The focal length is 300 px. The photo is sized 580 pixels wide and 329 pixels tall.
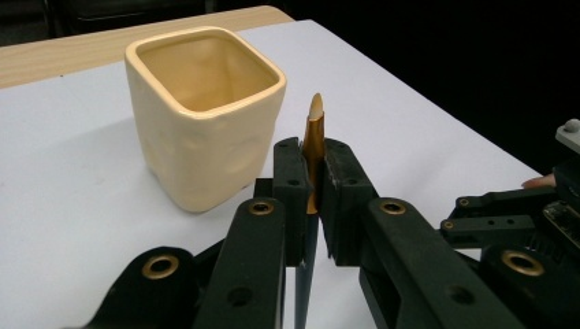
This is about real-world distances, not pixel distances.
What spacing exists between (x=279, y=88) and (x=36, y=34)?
1.597 meters

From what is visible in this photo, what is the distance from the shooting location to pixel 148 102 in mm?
178

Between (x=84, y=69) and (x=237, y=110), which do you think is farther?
(x=84, y=69)

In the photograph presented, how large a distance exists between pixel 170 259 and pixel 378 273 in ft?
0.163

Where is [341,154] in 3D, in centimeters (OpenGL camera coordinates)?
(1.7, 0.4, -10.0)

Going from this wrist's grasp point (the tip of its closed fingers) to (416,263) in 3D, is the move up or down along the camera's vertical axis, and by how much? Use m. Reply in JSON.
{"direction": "down", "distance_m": 0.024}

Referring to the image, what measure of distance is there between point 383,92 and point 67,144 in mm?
384

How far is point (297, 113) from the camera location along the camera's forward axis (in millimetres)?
356

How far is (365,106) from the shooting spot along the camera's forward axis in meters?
0.399

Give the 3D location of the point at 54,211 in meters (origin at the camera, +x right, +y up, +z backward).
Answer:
(-0.175, -0.035, -0.218)

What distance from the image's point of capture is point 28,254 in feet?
0.648

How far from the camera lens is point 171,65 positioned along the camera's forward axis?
8.41 inches

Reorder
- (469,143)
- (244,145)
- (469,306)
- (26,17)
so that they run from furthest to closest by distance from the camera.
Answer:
(26,17)
(469,143)
(244,145)
(469,306)

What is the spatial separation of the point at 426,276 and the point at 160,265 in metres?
0.052

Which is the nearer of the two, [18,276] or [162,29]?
[18,276]

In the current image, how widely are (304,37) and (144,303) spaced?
1.593ft

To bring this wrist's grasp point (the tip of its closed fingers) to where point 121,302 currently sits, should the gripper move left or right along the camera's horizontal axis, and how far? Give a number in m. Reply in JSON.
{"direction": "left", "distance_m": 0.034}

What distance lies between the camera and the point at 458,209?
0.667 ft

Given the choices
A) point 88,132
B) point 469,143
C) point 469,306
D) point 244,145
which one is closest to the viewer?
point 469,306

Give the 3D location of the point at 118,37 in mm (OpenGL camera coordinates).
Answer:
(-232, 171, -398)

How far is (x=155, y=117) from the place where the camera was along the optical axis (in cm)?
18.0

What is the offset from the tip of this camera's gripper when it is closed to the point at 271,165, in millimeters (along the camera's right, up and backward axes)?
(-23, -5, -190)

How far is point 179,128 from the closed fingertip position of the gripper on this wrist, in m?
0.090

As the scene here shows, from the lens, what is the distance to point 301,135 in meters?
0.334

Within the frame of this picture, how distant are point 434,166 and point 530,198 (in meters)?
0.172

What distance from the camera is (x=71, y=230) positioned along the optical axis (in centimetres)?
21.3

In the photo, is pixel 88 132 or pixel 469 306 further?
pixel 88 132
